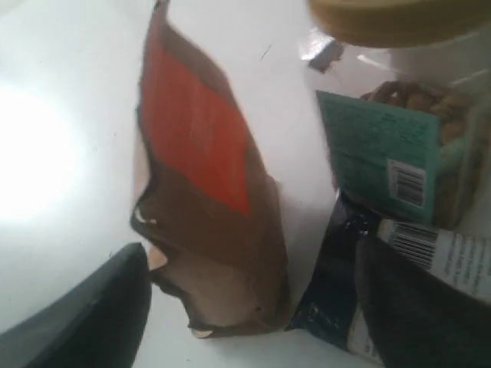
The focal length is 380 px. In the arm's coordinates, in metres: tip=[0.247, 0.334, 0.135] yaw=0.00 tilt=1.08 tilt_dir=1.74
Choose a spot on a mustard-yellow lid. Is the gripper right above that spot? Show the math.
Mustard-yellow lid: pixel (399, 19)
Spot straight below the gripper: below the picture
Gap right in the picture ≈ 0.066 m
Gap up in the picture ≈ 0.083 m
Picture right, in the arm's axes = (cos(yaw), sin(yaw)) = (cos(0.00), sin(0.00)) = (1.000, 0.000)
Picture up, in the arm's axes = (-sin(yaw), cos(yaw)) = (0.000, 1.000)
Move = gap right × picture right + gap up × picture up = 0.066 × (1.000, 0.000) + 0.083 × (0.000, 1.000) = (0.066, 0.083) m
Goal = tip + move = (0.247, 0.334) + (0.066, 0.083) = (0.313, 0.417) m
Length of the move = √(0.066² + 0.083²) = 0.106 m
Lined up (within 0.02 m)? 0.106 ≥ 0.02, so no
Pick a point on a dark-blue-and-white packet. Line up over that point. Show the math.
Dark-blue-and-white packet: pixel (330, 291)
Spot straight below the gripper: below the picture
Gap right in the picture ≈ 0.019 m
Gap up in the picture ≈ 0.034 m
Picture right, in the arm's axes = (cos(yaw), sin(yaw)) = (cos(0.00), sin(0.00)) = (1.000, 0.000)
Picture up, in the arm's axes = (-sin(yaw), cos(yaw)) = (0.000, 1.000)
Move = gap right × picture right + gap up × picture up = 0.019 × (1.000, 0.000) + 0.034 × (0.000, 1.000) = (0.019, 0.034) m
Goal = tip + move = (0.247, 0.334) + (0.019, 0.034) = (0.266, 0.368) m
Length of the move = √(0.019² + 0.034²) = 0.039 m
Lined up to begin with (within 0.02 m)? 0.039 ≥ 0.02, so no
